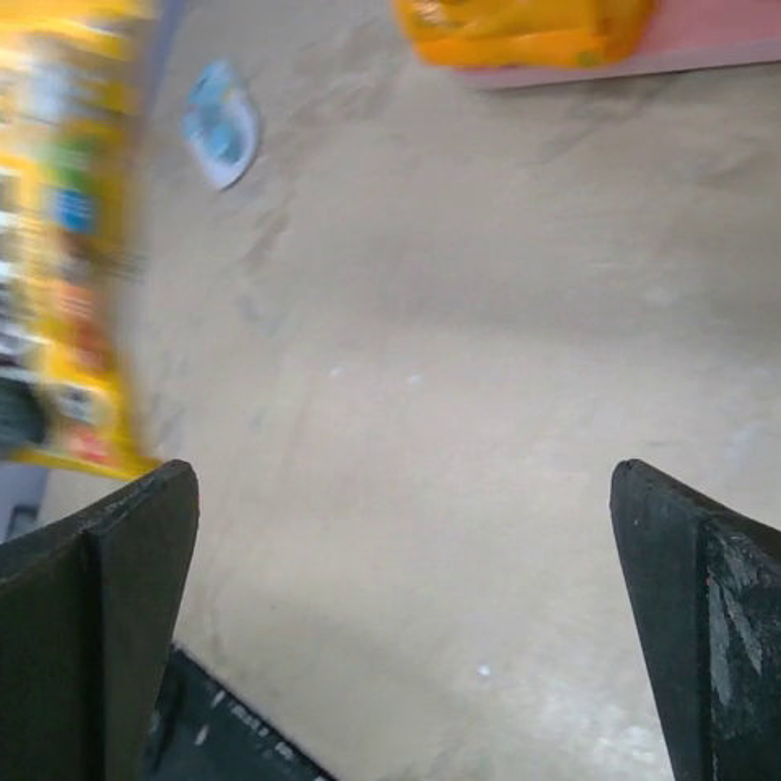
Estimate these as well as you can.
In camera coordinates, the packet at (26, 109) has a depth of 15.7 cm.
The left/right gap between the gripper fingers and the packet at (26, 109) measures 8.5 cm to the left.
